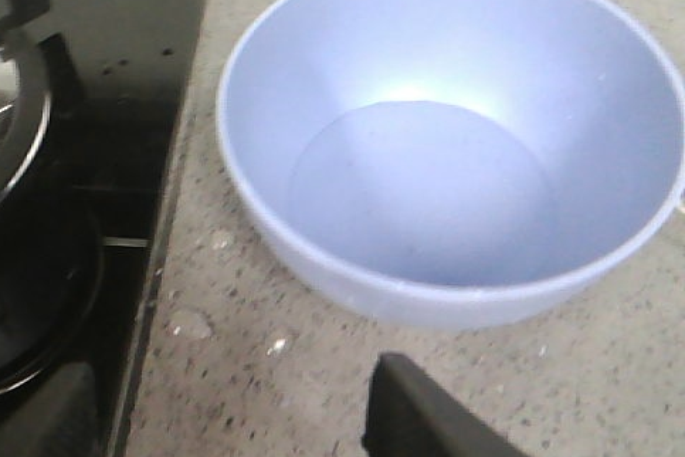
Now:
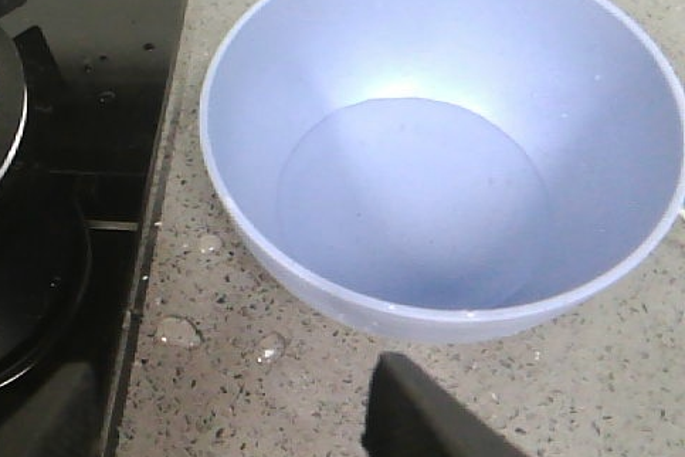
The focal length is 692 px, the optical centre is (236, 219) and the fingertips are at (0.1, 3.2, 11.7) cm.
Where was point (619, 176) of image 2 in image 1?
[622, 171]
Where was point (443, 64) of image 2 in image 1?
[451, 68]
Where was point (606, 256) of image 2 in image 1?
[609, 240]
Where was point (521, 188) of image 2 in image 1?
[527, 185]
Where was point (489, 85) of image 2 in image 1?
[497, 88]
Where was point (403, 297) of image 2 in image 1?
[414, 276]
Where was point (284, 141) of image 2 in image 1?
[297, 139]
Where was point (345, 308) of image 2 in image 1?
[355, 290]
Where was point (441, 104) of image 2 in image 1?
[450, 107]
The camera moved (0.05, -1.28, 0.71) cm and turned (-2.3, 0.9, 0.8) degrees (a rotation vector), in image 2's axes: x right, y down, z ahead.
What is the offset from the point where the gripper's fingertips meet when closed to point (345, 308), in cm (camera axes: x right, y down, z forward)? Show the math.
In image 1: (355, 290)
Lens distortion: small
Corrected for the turn = (355, 290) rotated by (2.3, -0.9, -0.8) degrees = (344, 260)
Disparity in y = 260 − 308 = -48 px
Pixels from centre = 260 − 219 = 41 px
Depth = (focal length × move down − pixels from centre × move ahead) ÷ disparity = (692 × (-1.28) − 41 × 0.71) ÷ (-48) = (-885.76 − 29.11) ÷ (-48) = -914.87 ÷ (-48) = 19.1 cm
Right of the camera = (x − centre x) × depth ÷ focal length = (345 − 236) × 19.1 ÷ 692 = 3.0 cm
Down from the camera = (y − centre y) × depth ÷ focal length = (308 − 219) × 19.1 ÷ 692 = 2.5 cm
From the fingertips = (right, down, depth) − fingertips = (3.0, 2.5, 19.1) − (0.1, 3.2, 11.7) = (2.9, -0.7, 7.4) cm
Would the fingertips close on that exact spot? no
